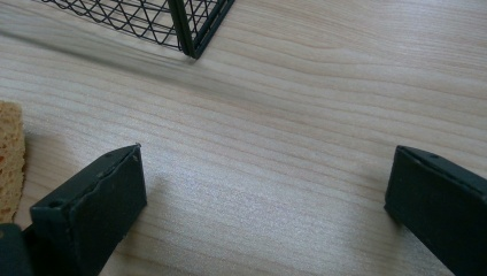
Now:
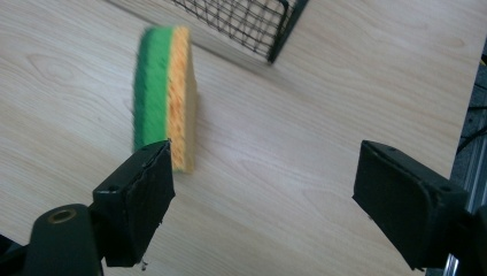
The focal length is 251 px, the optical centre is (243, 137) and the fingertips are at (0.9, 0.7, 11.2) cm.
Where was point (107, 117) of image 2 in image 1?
out of view
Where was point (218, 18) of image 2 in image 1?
[103, 7]
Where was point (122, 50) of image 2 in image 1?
out of view
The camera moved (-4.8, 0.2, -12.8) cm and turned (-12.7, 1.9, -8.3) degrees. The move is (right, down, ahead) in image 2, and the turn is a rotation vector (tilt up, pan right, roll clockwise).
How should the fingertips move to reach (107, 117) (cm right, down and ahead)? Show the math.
Match in image 1: out of view, so can't triangulate
Estimated depth: about 21.8 cm
Right of the camera = (x - centre x) * depth / focal length = (107 - 243) * 21.8 / 251 = -11.8 cm
Down from the camera = (y - centre y) * depth / focal length = (117 - 137) * 21.8 / 251 = -1.7 cm
From the fingertips = (right, down, depth) - fingertips = (-11.8, -1.7, 21.8) - (0.9, 0.7, 11.2) = (-12.7, -2.4, 10.6) cm
Would closing now pinch that exact spot? no
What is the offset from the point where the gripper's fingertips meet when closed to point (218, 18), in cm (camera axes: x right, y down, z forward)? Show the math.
Match in image 1: (103, 7)
Lens distortion: small
Corrected for the turn = (103, 7) rotated by (12.7, -1.9, 8.3) degrees = (95, -103)
Parallax in x = 95 - 218 = -123 px
Pixels from centre = 95 - 243 = -148 px
Depth = (focal length * move right - pixels from centre * move ahead) / parallax = (251 * (-4.8) - (-148) * (-12.8)) / (-123) = (-1204.8 - 1894.4) / (-123) = -3099.2 / (-123) = 25.2 cm
Right of the camera = (x - centre x) * depth / focal length = (218 - 243) * 25.2 / 251 = -2.5 cm
Down from the camera = (y - centre y) * depth / focal length = (18 - 137) * 25.2 / 251 = -11.9 cm
From the fingertips = (right, down, depth) - fingertips = (-2.5, -11.9, 25.2) - (0.9, 0.7, 11.2) = (-3.4, -12.6, 14.0) cm
Would closing now pinch that exact spot? no
